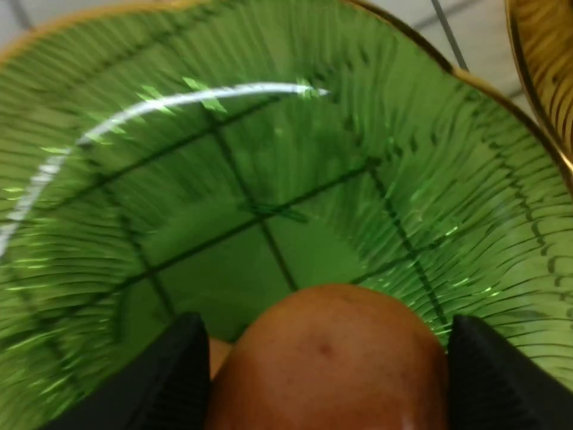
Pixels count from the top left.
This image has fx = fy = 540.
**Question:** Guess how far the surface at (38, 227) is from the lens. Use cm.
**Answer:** roughly 20.9cm

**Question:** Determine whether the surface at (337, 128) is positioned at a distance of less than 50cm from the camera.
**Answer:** yes

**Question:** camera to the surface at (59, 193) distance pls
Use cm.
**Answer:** roughly 20.9cm

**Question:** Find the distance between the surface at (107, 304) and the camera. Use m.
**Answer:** roughly 0.214m

